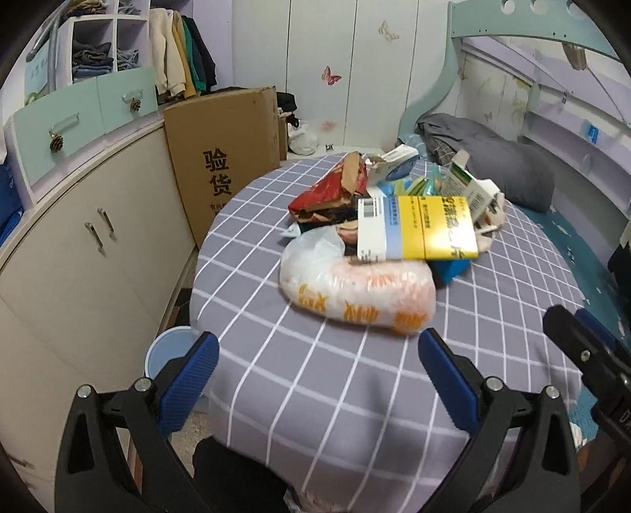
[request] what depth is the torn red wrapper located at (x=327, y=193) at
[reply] 25.0 cm
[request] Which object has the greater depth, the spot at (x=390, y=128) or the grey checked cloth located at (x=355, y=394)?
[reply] the spot at (x=390, y=128)
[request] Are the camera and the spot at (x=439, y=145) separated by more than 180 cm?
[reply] nope
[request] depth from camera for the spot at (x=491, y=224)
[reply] 21.2 cm
